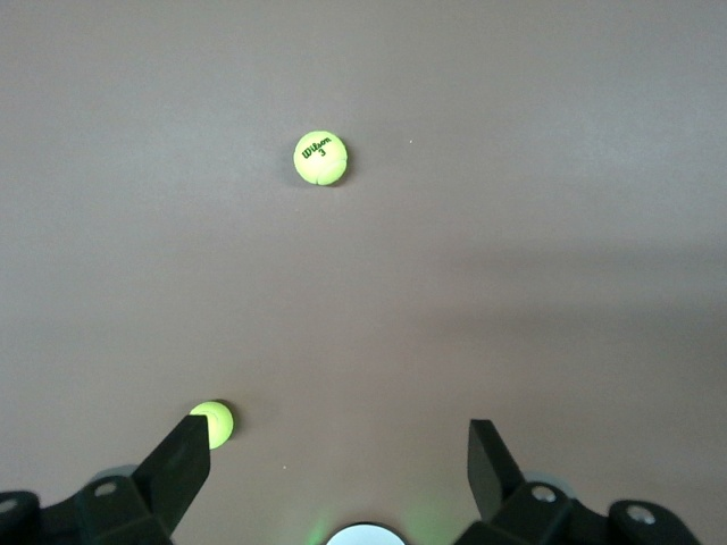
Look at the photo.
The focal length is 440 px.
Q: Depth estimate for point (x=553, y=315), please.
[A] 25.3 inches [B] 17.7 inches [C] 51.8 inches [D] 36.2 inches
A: A
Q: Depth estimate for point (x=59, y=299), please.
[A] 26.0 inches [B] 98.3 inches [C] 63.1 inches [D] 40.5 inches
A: A
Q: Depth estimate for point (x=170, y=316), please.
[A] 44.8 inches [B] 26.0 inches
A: B
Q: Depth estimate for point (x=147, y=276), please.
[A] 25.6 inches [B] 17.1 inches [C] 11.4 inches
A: A
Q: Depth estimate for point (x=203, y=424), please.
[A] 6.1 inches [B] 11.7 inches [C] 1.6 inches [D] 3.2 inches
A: A
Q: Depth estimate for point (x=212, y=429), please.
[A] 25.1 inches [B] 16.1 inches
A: A
